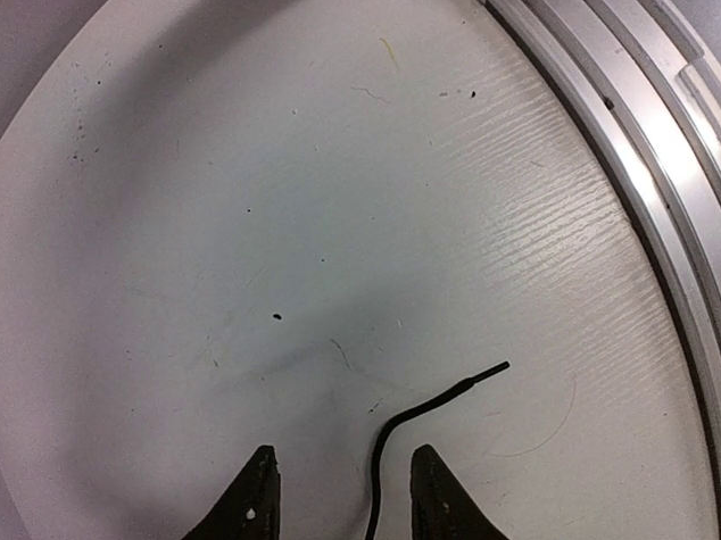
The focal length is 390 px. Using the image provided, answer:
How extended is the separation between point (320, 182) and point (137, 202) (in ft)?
0.435

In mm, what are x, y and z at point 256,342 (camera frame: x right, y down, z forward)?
(-54, 38, 195)

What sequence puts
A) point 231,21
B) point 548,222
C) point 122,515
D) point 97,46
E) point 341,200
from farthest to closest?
1. point 97,46
2. point 122,515
3. point 231,21
4. point 341,200
5. point 548,222

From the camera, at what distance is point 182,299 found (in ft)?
0.688

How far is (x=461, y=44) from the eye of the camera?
16.7 cm

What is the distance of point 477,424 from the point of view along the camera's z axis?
0.162 meters

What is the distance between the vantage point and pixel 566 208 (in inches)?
6.04

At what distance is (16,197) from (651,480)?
0.552 metres

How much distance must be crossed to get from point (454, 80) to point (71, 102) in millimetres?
325

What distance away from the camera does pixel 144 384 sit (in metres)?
0.220

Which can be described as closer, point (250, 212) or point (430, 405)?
point (430, 405)

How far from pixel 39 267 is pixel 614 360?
420 millimetres

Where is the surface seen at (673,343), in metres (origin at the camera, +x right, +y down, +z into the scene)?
(0.145, 0.035, 0.136)

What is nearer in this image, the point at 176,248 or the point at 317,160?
the point at 317,160

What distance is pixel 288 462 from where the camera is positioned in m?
0.189

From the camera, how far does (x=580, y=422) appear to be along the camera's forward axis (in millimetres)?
149

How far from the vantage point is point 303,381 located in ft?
0.613
